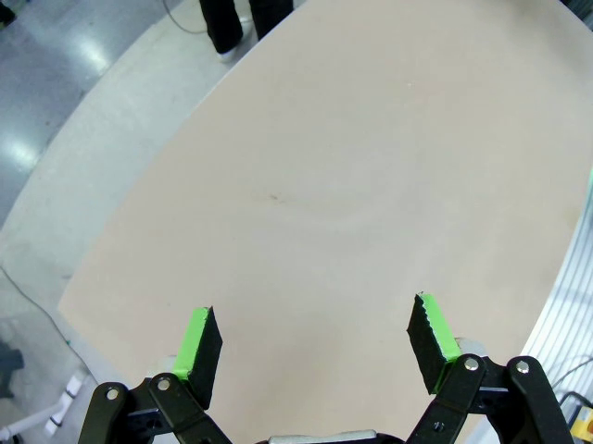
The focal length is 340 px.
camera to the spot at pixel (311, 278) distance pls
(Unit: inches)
The camera is 16.5 in from the spot at pixel (311, 278).
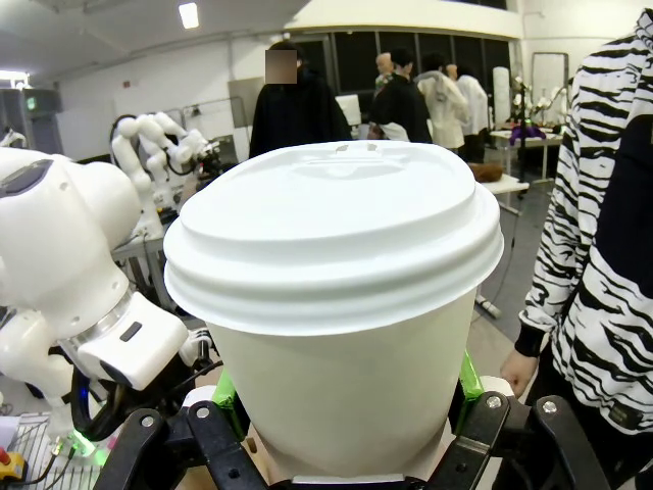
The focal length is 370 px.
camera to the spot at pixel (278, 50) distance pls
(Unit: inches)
The camera is 71.5 in from the spot at pixel (278, 50).
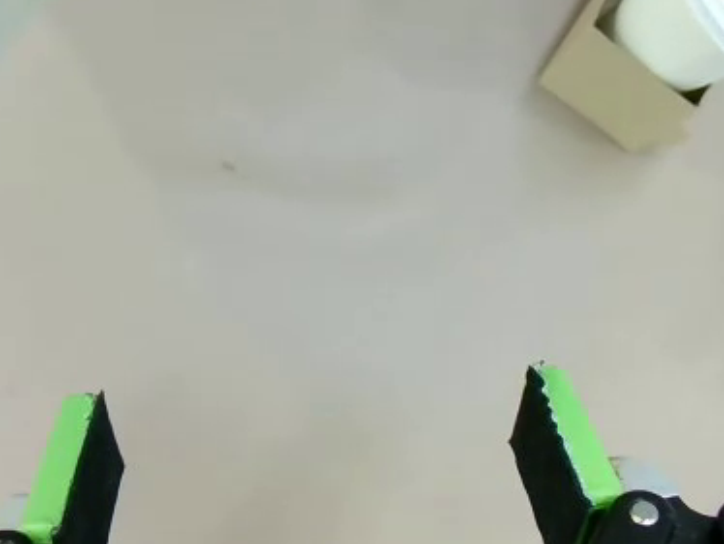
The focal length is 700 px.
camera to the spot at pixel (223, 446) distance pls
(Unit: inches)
The camera is 16.1 in from the spot at pixel (223, 446).
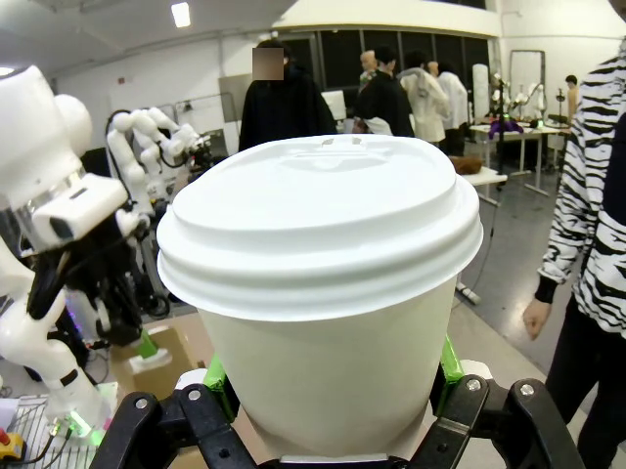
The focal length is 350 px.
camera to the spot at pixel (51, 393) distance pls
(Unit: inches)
The camera is 26.7 in from the spot at pixel (51, 393).
